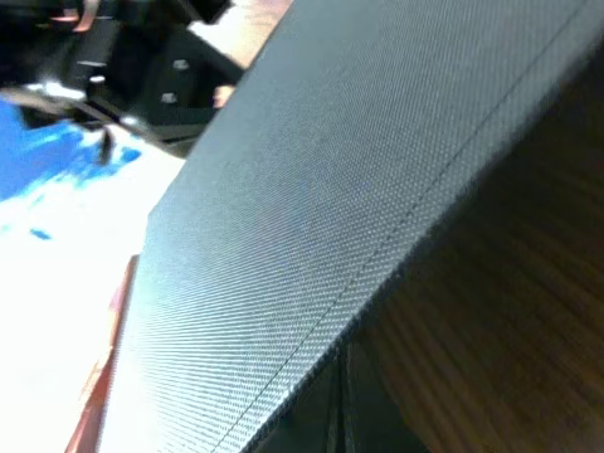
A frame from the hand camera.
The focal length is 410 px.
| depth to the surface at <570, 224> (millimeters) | 96 |
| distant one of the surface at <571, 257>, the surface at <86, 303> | surface at <86, 303> |
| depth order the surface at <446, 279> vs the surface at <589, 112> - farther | surface at <446, 279> |
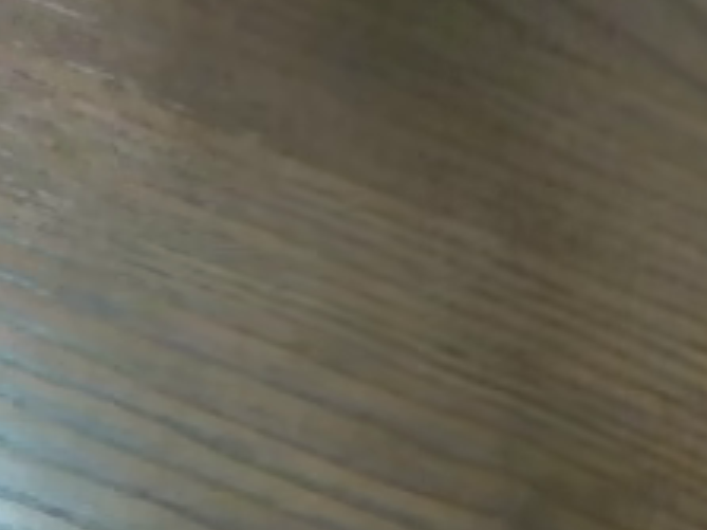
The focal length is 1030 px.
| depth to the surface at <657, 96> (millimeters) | 292 |
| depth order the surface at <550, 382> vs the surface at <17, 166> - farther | surface at <550, 382> |
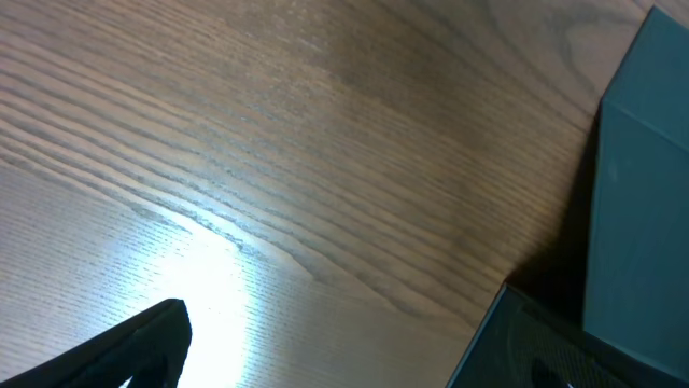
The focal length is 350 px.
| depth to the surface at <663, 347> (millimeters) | 231 |
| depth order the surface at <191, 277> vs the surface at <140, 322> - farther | surface at <191, 277> |
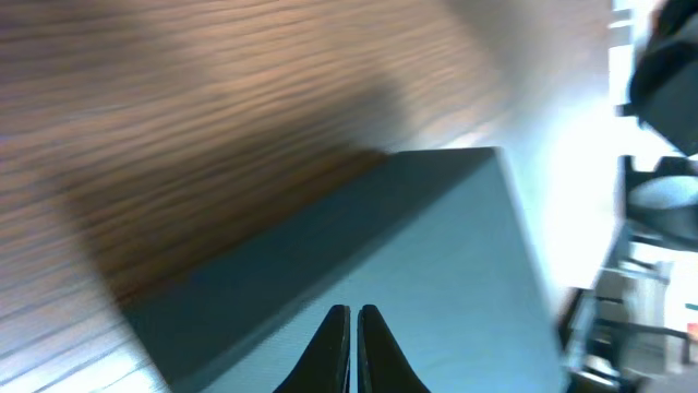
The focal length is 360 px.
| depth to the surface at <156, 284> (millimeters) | 165 |
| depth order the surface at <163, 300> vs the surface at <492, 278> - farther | surface at <492, 278> |
